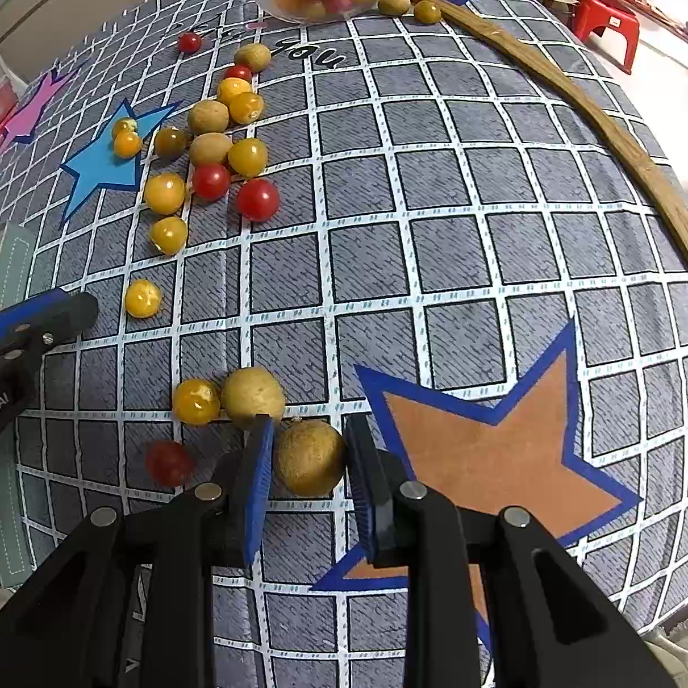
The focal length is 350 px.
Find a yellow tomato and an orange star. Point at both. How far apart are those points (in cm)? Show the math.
Yellow tomato: pixel (196, 401), depth ≈ 14.3 cm
Orange star: pixel (499, 450), depth ≈ 12.6 cm
Gap across the image ≈ 13.0 cm
Depth gap = 14.3 - 12.6 = 1.7 cm
Distance = √(gap across the image² + depth gap²) = √(13.0² + 1.7²) = 13.1 cm
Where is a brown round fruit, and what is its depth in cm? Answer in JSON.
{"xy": [309, 458], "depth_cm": 10.4}
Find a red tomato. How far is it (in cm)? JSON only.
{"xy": [169, 462], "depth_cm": 13.9}
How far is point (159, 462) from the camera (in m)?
0.14
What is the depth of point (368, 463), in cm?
8.5
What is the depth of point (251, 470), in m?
0.08
